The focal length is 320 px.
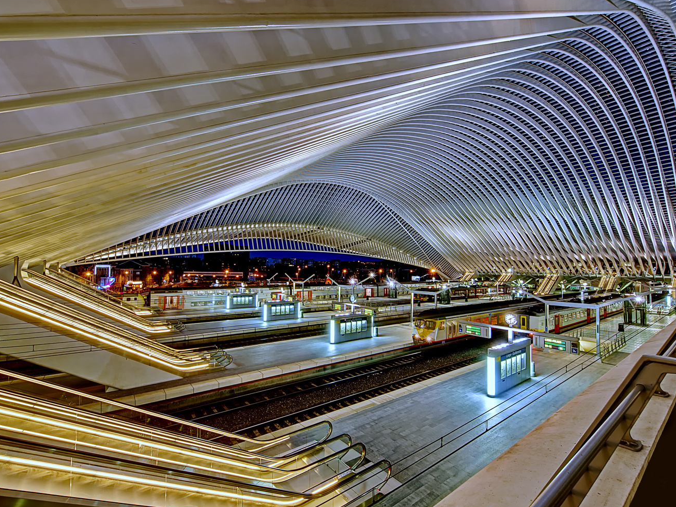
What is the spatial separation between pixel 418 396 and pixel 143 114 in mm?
10634

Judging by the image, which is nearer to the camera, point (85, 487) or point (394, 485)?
point (85, 487)

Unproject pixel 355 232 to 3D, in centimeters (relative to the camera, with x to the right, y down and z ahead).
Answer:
(298, -352, 5459)

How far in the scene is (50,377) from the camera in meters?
10.8

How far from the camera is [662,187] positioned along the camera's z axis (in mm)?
25713

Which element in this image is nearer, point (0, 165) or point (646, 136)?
point (0, 165)

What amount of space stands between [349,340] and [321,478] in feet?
36.3

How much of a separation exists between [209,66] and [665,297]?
4294 cm

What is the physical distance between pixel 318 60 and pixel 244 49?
1.05 meters

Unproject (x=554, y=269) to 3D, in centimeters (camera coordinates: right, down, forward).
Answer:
(2541, 187, 3715)

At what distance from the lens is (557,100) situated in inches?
912

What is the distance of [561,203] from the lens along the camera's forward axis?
3088cm

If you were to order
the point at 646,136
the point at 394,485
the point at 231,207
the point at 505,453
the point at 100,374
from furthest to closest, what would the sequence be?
1. the point at 231,207
2. the point at 646,136
3. the point at 100,374
4. the point at 394,485
5. the point at 505,453

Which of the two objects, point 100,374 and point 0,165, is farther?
point 100,374

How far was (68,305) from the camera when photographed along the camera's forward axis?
16402 mm

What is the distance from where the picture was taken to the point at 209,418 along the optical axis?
10088 millimetres

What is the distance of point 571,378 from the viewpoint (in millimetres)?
11761

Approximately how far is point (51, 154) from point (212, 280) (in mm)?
60934

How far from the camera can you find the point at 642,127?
78.7ft

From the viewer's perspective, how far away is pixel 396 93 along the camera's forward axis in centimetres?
846

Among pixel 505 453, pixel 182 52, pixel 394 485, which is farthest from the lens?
pixel 394 485

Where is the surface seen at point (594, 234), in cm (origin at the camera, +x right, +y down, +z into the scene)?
(2533, -179, 3142)

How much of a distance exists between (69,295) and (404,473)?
1910 centimetres
